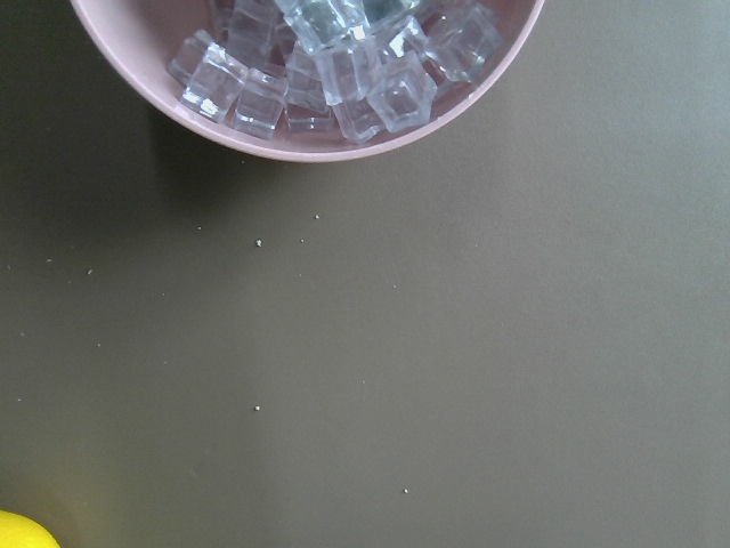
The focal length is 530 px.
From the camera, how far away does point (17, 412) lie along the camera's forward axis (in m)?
0.32

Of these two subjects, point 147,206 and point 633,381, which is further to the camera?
point 633,381

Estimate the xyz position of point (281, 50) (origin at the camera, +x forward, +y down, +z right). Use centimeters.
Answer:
(25.1, -10.5, -4.1)

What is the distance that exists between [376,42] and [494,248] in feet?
0.47

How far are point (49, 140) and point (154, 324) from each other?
0.12 m

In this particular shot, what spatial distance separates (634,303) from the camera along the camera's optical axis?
0.33m

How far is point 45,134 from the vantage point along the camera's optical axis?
0.30 metres

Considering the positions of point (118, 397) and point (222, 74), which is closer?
point (222, 74)

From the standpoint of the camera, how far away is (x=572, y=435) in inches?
13.30

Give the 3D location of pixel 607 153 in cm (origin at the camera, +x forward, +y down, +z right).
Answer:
(32.2, -7.2, 14.7)

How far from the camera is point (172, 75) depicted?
0.25 m

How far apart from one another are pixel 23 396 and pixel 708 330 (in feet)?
1.40

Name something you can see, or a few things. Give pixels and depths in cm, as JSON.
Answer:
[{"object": "pink ice bowl", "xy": [309, 69], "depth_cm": 24.4}]

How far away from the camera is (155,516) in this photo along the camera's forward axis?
0.33 meters

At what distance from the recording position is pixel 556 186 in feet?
1.05

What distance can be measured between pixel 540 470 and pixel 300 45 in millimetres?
289

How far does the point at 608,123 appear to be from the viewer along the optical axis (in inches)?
12.60

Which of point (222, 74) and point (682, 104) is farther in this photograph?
point (682, 104)
